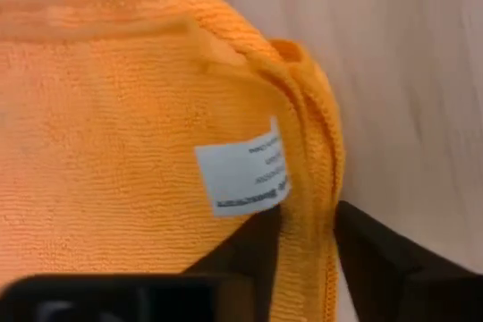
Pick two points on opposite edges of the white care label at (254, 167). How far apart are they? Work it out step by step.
Actual size ≈ 2.9 cm
Opposite edges: (205, 182), (284, 159)
Size in the image = sqrt((284 - 205)^2 + (182 - 159)^2) = 82 px
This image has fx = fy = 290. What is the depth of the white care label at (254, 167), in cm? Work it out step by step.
Distance = focal length * actual size / size in the image = 290 * 2.9 / 82 = 10.3 cm
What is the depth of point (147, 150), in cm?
10.1
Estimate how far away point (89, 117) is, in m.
0.10
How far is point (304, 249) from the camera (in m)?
0.10
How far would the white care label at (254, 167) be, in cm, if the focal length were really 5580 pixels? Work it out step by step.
Distance = focal length * actual size / size in the image = 5580 * 2.9 / 82 = 197.3 cm
